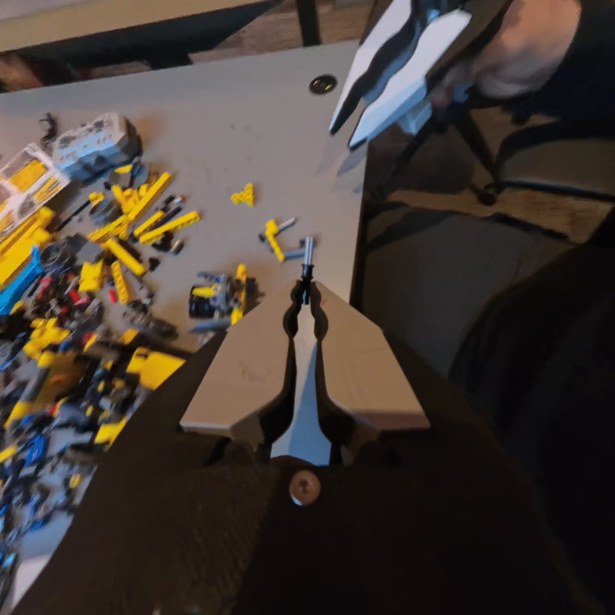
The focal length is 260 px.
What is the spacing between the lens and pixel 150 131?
356 millimetres

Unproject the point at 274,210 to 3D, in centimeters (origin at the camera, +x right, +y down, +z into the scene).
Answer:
(-3.4, -10.1, 27.1)

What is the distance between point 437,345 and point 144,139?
1.510ft

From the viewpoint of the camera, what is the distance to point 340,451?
0.663ft

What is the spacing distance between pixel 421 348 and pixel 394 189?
933 millimetres

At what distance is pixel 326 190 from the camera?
265 millimetres

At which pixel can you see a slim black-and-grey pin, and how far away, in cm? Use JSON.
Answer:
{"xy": [306, 266], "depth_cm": 14.6}

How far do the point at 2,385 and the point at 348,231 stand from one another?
36.8cm

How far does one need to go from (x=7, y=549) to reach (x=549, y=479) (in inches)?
16.07

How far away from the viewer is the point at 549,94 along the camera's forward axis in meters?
0.235

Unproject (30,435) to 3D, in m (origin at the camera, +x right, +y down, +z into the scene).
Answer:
(-0.253, 0.117, 0.236)

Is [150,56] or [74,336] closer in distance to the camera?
[74,336]

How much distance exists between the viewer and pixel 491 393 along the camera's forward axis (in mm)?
206

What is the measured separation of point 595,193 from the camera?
0.818ft

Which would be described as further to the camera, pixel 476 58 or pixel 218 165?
pixel 218 165

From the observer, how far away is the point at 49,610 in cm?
3.8

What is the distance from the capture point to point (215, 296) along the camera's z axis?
0.199 m

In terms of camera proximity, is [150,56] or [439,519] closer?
[439,519]
